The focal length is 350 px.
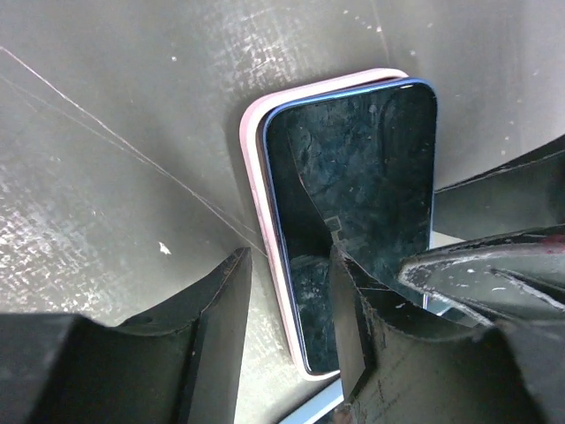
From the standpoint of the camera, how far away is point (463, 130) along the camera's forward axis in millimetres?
178

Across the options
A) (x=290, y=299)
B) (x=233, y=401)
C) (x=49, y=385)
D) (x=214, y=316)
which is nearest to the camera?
(x=49, y=385)

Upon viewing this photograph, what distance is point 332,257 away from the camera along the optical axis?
13.8 cm

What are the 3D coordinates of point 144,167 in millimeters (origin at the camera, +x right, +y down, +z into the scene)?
(-50, -16, 121)

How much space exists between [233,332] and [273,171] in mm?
58

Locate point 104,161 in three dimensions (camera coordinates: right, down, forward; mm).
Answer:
(-61, -17, 115)

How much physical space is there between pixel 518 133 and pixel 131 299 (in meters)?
0.220

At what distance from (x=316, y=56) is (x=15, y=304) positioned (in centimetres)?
14.1

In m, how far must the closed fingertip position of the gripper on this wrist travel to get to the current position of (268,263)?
0.014

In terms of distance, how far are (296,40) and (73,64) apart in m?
0.073

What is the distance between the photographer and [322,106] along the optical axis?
124 mm

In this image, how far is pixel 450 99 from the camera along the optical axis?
166mm

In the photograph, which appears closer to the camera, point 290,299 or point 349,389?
point 349,389

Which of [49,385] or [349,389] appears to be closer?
[49,385]

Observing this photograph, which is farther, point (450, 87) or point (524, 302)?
point (450, 87)

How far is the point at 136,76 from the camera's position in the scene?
10.9cm

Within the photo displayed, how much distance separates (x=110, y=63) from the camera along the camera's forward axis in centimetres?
10.5

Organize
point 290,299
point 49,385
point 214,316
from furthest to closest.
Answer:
point 290,299
point 214,316
point 49,385

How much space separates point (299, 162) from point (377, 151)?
0.034m

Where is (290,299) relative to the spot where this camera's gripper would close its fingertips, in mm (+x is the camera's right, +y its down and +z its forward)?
(1, 21, 9)

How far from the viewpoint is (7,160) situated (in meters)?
0.104

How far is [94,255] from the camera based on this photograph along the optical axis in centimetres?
12.5

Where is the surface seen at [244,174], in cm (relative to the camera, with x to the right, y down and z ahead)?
(-1.7, -1.5, 13.7)

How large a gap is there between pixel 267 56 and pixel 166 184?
0.059 meters

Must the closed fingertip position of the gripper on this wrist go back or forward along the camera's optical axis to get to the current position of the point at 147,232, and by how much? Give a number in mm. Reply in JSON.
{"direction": "back", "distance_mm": 19}

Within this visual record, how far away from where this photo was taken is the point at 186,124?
121 mm

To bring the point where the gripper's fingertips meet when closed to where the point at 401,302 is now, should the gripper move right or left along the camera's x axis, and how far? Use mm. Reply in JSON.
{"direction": "right", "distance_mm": 28}
